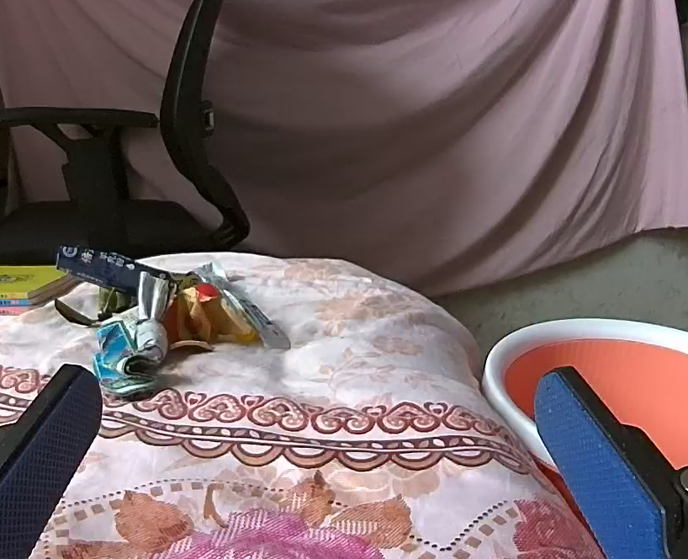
Prompt: Looking at this photo, would you say the spot at (x=350, y=409) is nearer to the camera than the spot at (x=373, y=66)? (yes/no)
Response: Yes.

Prompt: Find the distance between the spot at (x=161, y=30) and the camera.
Response: Approx. 41.1 inches.

Prompt: Could you estimate how far the spot at (x=601, y=131) is from the camera?
Response: Approx. 47.1 inches.

Prompt: What is the depth value of the spot at (x=6, y=255)?
Response: Approx. 24.9 inches.

Prompt: Not the pixel distance, the real one: how far is the spot at (x=197, y=77) from the spot at (x=373, y=66)?
Response: Approx. 21.9 inches.

